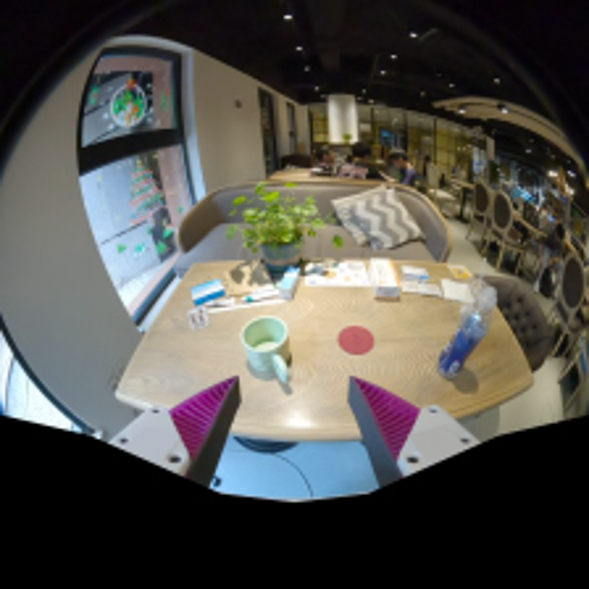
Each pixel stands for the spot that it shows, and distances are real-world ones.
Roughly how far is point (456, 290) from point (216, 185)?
2.128 meters

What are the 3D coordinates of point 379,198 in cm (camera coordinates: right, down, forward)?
(57.2, -64.5, 139.9)

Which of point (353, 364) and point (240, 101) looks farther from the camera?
point (240, 101)

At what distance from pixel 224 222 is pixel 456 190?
15.871 ft

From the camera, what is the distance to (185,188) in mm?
1649

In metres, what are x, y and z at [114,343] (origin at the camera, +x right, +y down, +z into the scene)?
(-0.902, 0.248, 0.848)

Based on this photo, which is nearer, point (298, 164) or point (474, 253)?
point (474, 253)

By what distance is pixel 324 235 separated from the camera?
1.485m

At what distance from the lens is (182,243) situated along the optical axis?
4.507 ft

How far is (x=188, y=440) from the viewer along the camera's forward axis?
0.072 m

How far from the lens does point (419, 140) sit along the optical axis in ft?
14.657

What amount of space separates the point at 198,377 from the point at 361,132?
6.536m

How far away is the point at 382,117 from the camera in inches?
171.80

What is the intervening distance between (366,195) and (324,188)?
0.312 metres

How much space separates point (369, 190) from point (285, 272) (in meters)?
1.125

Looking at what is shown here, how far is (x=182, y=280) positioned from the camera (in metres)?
0.807

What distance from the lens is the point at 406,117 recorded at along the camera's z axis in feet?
13.598

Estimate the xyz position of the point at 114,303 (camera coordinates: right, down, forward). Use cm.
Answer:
(-89.2, 5.2, 86.1)

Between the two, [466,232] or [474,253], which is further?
[466,232]

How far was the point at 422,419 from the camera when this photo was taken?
0.084m

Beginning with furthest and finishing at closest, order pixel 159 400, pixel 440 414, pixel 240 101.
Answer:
pixel 240 101 > pixel 159 400 > pixel 440 414

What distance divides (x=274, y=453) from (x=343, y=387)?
29.97 inches

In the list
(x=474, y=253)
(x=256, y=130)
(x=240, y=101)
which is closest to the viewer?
(x=240, y=101)
